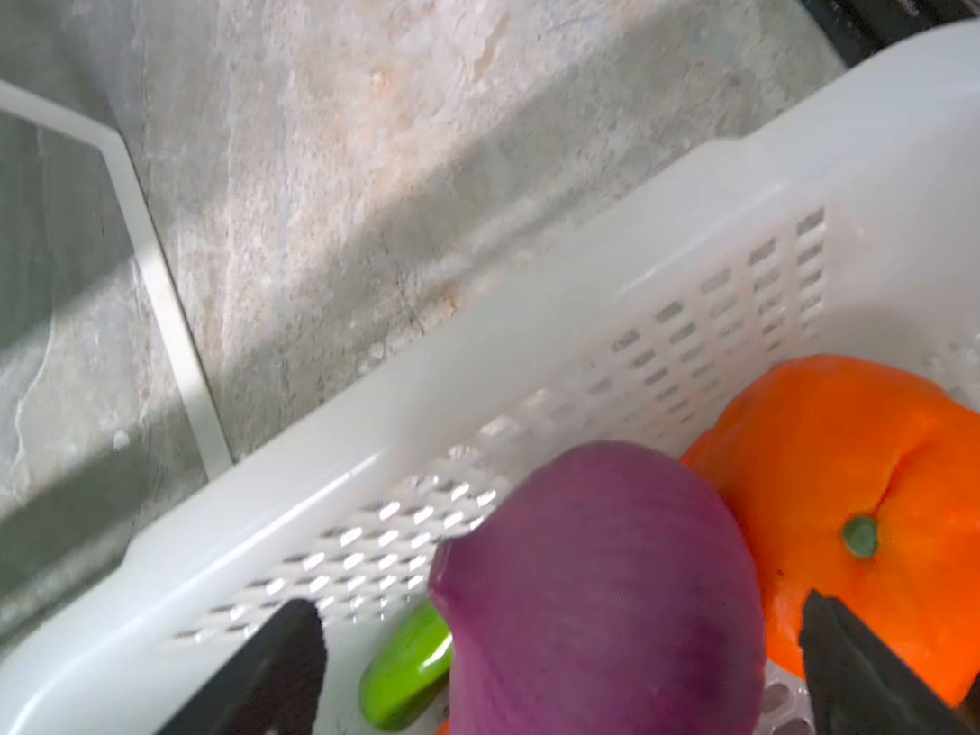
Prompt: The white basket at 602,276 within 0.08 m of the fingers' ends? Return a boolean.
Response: True

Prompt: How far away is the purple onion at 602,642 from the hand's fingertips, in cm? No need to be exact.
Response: About 1 cm.

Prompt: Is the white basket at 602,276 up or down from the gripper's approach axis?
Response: Up.

